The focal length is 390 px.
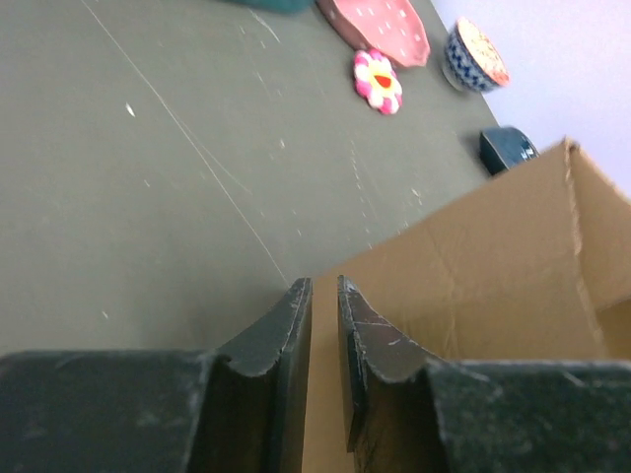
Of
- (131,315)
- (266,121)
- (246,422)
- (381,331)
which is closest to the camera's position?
(246,422)

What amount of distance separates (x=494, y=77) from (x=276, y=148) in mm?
400

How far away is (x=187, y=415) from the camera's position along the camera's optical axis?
1.24 inches

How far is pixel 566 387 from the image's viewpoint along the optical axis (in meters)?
0.032

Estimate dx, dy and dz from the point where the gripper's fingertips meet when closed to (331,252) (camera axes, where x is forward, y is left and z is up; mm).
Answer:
(147, -8, 7)

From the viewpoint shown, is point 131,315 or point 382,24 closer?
point 131,315

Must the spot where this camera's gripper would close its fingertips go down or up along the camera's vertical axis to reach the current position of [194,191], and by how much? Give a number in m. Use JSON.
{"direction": "up", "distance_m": 0.048}

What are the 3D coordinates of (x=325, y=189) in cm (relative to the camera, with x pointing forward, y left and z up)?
(32.0, -0.4, 3.9)

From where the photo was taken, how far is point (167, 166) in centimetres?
24.0

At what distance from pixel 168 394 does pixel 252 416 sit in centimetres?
2.3

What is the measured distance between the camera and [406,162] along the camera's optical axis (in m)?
0.414

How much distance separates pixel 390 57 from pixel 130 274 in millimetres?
377

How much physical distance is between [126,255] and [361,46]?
0.350 m

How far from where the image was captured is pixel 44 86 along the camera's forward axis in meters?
0.214

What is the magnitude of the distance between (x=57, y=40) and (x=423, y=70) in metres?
0.447

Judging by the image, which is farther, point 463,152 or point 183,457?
point 463,152

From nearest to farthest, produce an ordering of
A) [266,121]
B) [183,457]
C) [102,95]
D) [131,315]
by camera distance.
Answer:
[183,457], [131,315], [102,95], [266,121]

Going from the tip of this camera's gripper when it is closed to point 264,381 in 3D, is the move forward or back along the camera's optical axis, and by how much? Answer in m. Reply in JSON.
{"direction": "back", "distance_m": 0.104}

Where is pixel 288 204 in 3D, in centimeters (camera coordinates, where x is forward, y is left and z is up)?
(29.0, 2.4, 2.5)

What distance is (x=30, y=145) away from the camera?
19.7cm

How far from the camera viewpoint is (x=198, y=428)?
0.109 ft

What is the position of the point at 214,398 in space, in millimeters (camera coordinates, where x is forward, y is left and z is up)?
(37, 10, -16)

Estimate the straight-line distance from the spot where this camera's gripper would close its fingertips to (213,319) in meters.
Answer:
0.099

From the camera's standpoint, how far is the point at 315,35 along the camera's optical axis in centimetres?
40.3

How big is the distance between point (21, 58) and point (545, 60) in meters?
0.692

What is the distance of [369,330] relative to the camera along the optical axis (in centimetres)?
9.2

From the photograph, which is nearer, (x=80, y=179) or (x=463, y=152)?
(x=80, y=179)
